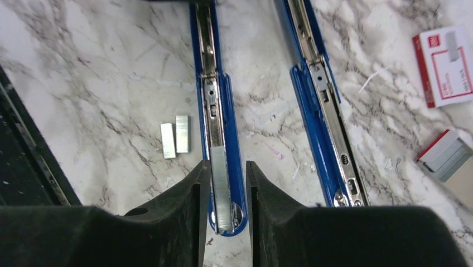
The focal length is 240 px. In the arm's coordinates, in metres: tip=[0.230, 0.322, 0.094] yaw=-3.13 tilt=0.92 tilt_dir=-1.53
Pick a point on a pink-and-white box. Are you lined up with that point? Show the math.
Pink-and-white box: pixel (440, 44)
Going straight down, the gripper lands at: (236, 159)
Gap right in the picture ≈ 0.183 m
Gap up in the picture ≈ 0.102 m
Picture right, in the arm's axes = (cos(yaw), sin(yaw)) = (cos(-3.13), sin(-3.13)) = (-1.000, -0.012)
Picture up, in the arm's axes = (-sin(yaw), cos(yaw)) = (0.012, -1.000)
Move = gap right × picture right + gap up × picture up = 0.183 × (-1.000, -0.012) + 0.102 × (0.012, -1.000) = (-0.182, -0.104) m
Target = tip + move = (0.230, 0.322) + (-0.182, -0.104) = (0.048, 0.218) m
Length of the move = √((-0.182)² + (-0.104)²) = 0.210 m
Lined up (within 0.02 m)? 0.210 ≥ 0.02, so no
